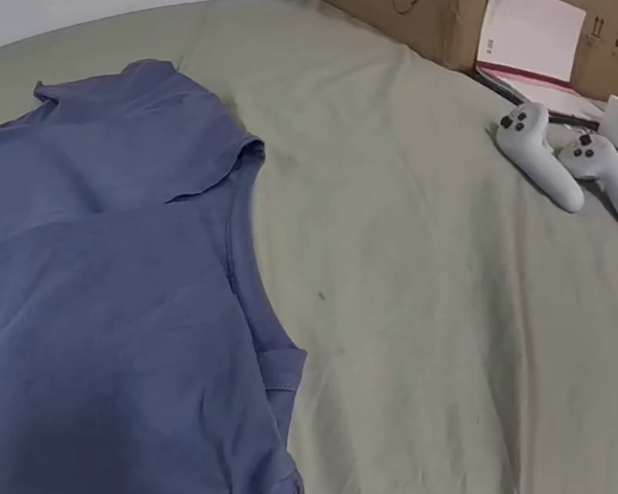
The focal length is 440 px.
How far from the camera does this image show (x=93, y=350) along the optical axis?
0.576 feet

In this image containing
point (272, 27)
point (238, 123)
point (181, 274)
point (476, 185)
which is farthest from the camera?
point (272, 27)

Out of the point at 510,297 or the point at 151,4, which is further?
the point at 151,4

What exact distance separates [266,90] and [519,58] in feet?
1.494

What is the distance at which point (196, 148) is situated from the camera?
0.341 m

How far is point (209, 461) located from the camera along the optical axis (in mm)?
154

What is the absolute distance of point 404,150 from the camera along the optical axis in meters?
0.389

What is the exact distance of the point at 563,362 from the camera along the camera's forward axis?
0.231m

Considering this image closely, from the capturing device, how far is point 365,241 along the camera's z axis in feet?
0.935

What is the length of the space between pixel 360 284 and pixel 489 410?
0.099 m

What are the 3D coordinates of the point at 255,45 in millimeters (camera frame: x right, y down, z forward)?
(-63, -303, 620)

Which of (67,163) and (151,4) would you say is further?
(151,4)

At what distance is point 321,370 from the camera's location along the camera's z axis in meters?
0.207

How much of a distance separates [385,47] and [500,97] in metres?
0.200

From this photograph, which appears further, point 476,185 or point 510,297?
point 476,185

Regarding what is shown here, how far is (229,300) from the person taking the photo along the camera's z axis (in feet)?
0.720

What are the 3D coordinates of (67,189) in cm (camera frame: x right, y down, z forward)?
(-17.7, -5.2, 29.8)

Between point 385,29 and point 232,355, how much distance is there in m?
0.769

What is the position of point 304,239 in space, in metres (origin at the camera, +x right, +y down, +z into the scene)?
(-0.003, -0.005, 0.279)

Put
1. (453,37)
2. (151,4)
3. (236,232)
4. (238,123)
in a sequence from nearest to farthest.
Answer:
1. (236,232)
2. (238,123)
3. (453,37)
4. (151,4)

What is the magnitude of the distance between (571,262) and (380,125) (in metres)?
0.212

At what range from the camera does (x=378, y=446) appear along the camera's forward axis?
180 millimetres
